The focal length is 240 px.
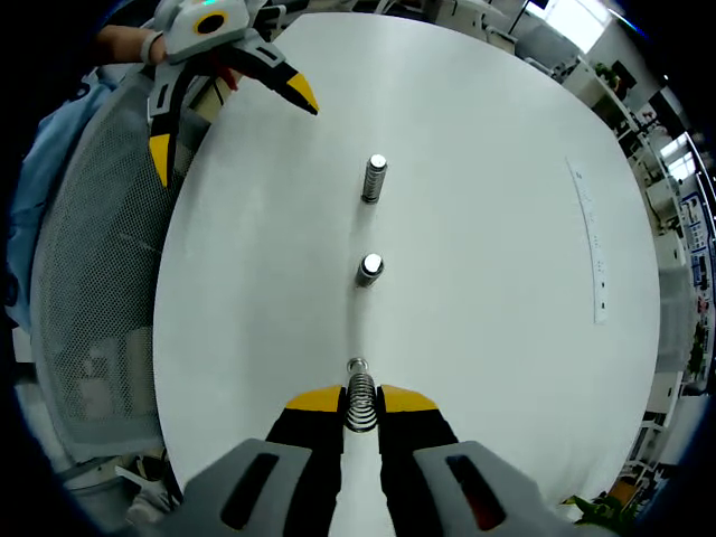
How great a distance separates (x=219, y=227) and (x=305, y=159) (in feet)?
0.373

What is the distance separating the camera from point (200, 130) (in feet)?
0.751

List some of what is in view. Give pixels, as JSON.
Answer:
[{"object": "mesh chair", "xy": [102, 281]}]

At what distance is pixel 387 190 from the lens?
0.221 meters

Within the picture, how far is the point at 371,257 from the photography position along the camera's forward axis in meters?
0.147

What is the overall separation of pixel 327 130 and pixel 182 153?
0.696 ft

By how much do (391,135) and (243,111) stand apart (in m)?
0.204

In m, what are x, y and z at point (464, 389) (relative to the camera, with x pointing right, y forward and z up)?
(0.099, 0.194, -0.109)

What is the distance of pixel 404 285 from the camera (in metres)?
0.206

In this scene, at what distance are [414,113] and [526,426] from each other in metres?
0.415

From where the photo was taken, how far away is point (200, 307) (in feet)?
0.620

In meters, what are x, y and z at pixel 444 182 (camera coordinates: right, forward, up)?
(0.088, 0.227, 0.100)

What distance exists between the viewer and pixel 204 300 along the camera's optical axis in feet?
0.624

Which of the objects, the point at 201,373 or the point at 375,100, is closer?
the point at 201,373

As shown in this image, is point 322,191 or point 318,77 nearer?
point 322,191

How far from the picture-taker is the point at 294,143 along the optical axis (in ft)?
0.734

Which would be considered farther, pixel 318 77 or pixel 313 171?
pixel 318 77

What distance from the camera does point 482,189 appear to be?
0.230 m
